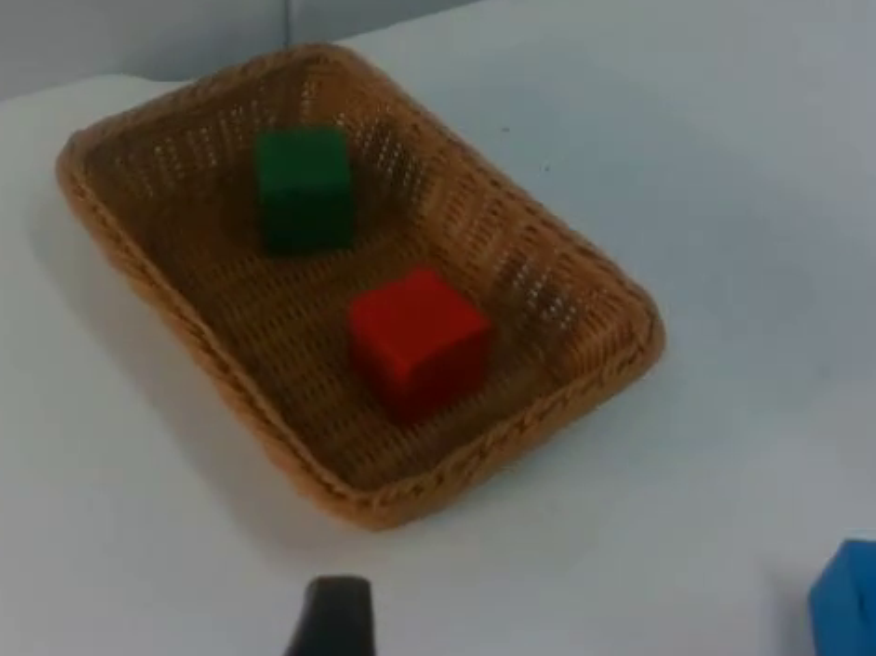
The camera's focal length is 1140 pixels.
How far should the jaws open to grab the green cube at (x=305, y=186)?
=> Roughly 51 millimetres.
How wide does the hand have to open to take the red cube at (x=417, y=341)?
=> Roughly 62 millimetres.
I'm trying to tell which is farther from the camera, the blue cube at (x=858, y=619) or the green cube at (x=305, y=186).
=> The green cube.
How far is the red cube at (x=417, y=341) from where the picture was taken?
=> Roughly 528 millimetres.
